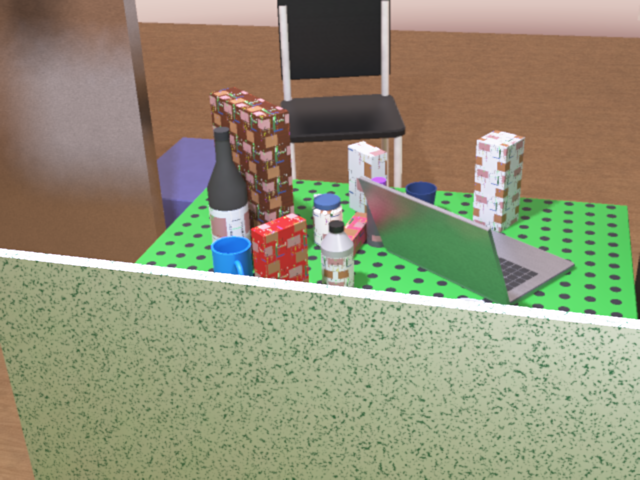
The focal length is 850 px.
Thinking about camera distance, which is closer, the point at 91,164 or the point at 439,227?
the point at 439,227

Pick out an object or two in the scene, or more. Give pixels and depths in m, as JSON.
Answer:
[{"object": "box", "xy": [498, 180], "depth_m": 1.779}, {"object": "laptop", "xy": [460, 247], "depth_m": 1.532}]

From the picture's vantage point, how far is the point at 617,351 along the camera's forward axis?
107.0 centimetres

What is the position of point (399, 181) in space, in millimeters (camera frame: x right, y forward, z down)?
(286, 3053, -210)

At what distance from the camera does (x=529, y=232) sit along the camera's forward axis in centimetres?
182.2

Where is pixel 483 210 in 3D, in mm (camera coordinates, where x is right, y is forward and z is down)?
(353, 1835, -64)

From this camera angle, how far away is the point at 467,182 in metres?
3.66

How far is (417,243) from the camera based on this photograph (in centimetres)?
164.5

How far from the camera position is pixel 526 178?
12.071ft

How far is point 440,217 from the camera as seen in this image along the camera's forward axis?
151.2cm

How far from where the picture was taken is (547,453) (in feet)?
3.85

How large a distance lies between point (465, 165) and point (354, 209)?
1986 mm

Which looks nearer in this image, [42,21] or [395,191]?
[395,191]

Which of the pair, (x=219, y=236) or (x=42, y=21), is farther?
(x=42, y=21)

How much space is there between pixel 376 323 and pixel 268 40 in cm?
503.8

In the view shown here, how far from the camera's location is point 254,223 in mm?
1724

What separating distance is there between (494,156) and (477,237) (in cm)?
35.5

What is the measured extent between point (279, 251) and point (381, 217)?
0.918 feet
